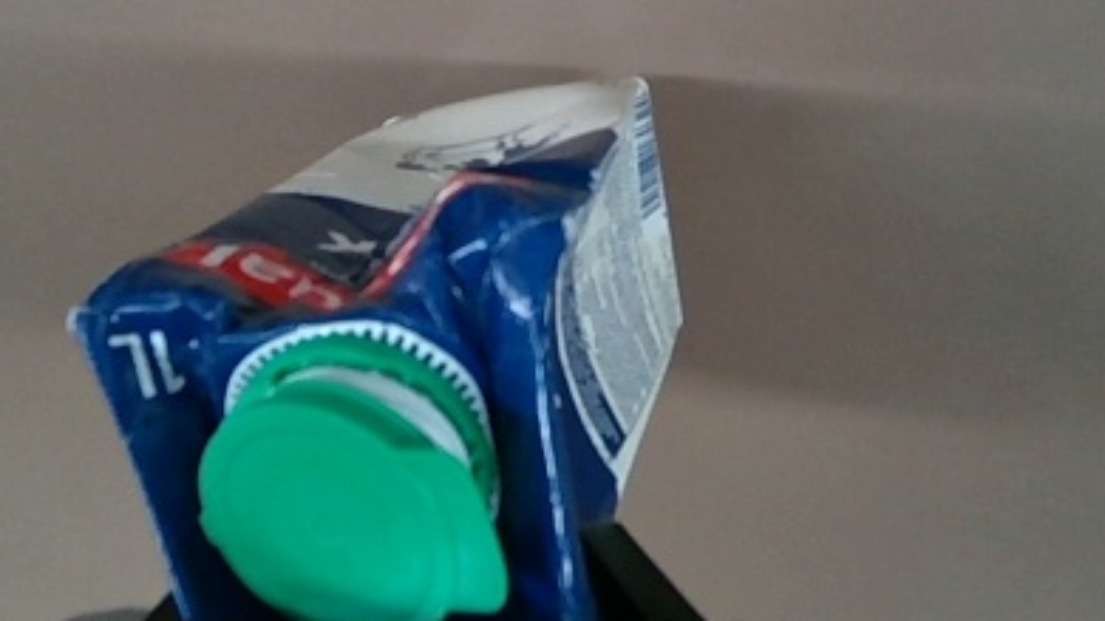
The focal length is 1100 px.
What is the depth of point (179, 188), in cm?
34.7
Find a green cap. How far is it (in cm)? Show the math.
Location: (347, 472)
Edge pixels: (202, 497), (496, 471)
Span in pixels = √((496 − 202)² + (497 − 471)²) = 295 px
True span ≈ 3.2 cm
Depth = focal length × true span ÷ span in pixels = 1100 × 3.2 ÷ 295 = 11.9 cm
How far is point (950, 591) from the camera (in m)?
0.359
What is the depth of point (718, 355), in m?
0.341
